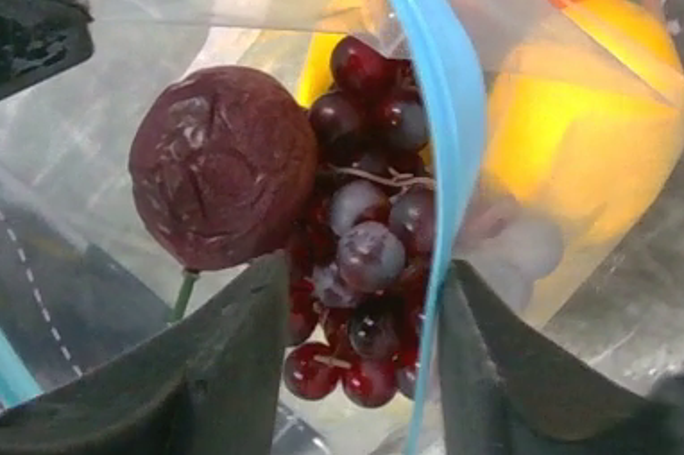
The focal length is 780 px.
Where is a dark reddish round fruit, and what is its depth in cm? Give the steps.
Position in the image: (224, 144)
Endpoints: (135, 200), (311, 131)
Size in pixels = √((311 - 135)² + (200 - 131)²) = 189 px
Real size ≈ 4.7 cm
Depth = focal length × real size / size in pixels = 780 × 4.7 / 189 = 19.4 cm
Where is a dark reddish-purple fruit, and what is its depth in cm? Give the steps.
Position in the image: (371, 251)
Endpoints: (344, 282), (392, 234)
Size in pixels = √((392 - 344)² + (282 - 234)²) = 68 px
Real size ≈ 1.7 cm
Depth = focal length × real size / size in pixels = 780 × 1.7 / 68 = 19.5 cm
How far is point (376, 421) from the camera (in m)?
0.387
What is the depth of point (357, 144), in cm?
21.0
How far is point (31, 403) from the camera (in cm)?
7.9
